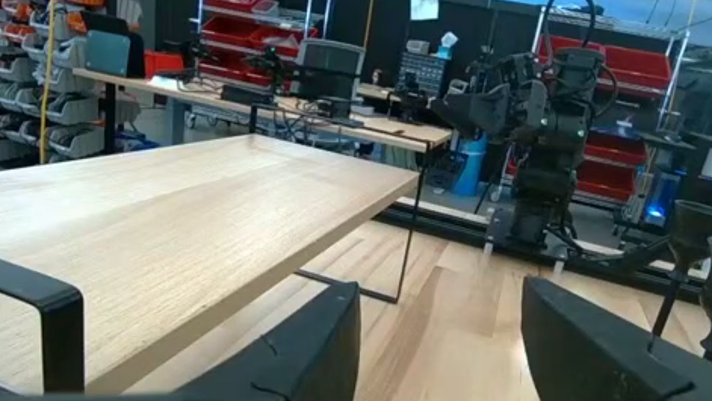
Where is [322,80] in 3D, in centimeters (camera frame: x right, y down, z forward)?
(-19.9, -73.9, 309.5)

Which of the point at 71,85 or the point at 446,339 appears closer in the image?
the point at 446,339

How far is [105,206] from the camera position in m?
0.274

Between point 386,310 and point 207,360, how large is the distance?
190mm

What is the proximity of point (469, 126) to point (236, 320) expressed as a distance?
0.365 m

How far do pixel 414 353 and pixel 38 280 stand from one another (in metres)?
0.355

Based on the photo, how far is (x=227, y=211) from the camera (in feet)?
0.987

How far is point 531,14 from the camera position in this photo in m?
4.243

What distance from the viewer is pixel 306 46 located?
311.4cm

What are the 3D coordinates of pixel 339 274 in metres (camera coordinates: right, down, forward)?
(-0.018, 0.087, 0.573)

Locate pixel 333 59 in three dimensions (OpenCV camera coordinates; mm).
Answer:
(-137, -888, 3156)

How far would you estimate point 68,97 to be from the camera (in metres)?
2.618

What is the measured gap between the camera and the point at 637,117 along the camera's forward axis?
13.052ft

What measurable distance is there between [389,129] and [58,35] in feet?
5.364

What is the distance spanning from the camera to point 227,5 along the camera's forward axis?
471.0 cm

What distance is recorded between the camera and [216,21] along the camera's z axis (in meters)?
4.782

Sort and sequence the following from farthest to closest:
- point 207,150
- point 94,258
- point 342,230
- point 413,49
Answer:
1. point 413,49
2. point 207,150
3. point 342,230
4. point 94,258

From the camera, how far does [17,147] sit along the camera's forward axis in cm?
282.2

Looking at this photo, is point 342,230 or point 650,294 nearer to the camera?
point 342,230

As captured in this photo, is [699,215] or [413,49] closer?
[699,215]

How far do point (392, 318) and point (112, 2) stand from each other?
2656mm

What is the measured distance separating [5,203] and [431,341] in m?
0.347

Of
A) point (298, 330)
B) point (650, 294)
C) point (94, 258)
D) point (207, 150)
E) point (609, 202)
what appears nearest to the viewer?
point (298, 330)
